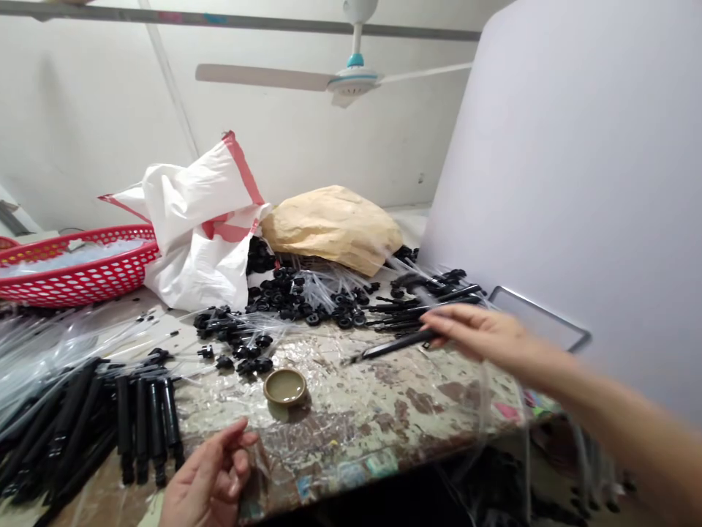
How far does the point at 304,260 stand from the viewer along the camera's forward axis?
0.669 meters

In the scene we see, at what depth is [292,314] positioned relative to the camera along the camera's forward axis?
1.484ft

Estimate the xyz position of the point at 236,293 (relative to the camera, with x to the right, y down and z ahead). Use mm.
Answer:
(-236, 82, 444)

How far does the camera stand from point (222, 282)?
455mm

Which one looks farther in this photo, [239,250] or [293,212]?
[293,212]

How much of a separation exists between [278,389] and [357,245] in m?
0.411

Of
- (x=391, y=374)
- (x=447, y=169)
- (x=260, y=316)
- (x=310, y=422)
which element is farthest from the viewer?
(x=447, y=169)

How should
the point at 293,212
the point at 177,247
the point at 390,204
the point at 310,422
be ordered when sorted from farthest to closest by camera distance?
the point at 390,204
the point at 293,212
the point at 177,247
the point at 310,422

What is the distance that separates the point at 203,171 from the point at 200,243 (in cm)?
20.8

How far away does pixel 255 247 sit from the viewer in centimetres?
60.1

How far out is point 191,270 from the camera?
42.0 cm

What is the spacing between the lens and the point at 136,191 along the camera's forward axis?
46.4 cm

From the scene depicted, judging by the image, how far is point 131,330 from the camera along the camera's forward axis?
0.396 meters

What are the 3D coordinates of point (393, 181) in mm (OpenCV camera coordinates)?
(233, -637, 1459)

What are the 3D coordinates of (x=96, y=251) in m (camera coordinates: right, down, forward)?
(-0.750, -0.048, 0.550)

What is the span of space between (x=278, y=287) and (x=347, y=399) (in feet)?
1.000

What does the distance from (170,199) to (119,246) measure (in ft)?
1.112

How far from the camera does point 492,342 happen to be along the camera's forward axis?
248 mm

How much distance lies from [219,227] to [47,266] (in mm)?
418

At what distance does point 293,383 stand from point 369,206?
0.691 meters

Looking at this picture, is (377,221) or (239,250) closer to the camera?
(239,250)

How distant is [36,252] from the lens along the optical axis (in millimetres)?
490

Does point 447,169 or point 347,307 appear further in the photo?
point 447,169
